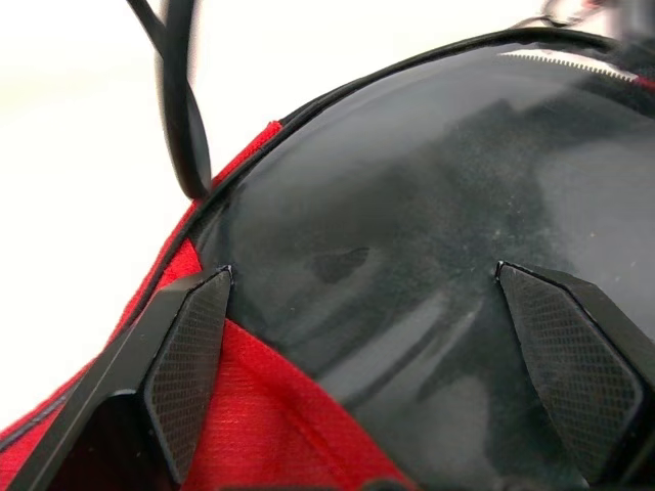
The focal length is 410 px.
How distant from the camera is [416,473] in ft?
0.261

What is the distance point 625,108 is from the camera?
0.410 feet

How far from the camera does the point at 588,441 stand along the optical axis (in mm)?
68

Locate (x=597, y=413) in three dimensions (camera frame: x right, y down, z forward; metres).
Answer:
(0.045, 0.028, 0.067)

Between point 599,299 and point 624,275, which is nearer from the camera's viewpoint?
point 599,299

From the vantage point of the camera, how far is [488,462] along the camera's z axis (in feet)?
0.272

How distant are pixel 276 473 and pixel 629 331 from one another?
6.9 cm

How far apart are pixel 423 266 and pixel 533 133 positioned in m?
0.058

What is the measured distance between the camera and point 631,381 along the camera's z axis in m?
0.059

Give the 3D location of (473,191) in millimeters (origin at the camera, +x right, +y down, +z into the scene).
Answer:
(44, -16, 118)

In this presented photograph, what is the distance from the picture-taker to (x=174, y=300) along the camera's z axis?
0.251 feet

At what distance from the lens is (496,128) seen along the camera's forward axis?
0.127 meters

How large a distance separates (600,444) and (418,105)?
0.346 feet

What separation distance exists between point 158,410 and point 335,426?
0.037 meters

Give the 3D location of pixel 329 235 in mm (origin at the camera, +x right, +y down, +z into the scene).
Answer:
(2, -3, 114)

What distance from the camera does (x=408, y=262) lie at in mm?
109

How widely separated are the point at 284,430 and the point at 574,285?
66 mm

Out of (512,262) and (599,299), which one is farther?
(512,262)

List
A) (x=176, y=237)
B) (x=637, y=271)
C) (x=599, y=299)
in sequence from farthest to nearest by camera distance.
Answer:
(x=176, y=237) > (x=637, y=271) > (x=599, y=299)

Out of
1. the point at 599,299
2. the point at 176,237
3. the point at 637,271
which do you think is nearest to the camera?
the point at 599,299

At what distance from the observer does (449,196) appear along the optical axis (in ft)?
0.387

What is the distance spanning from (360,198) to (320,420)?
62mm
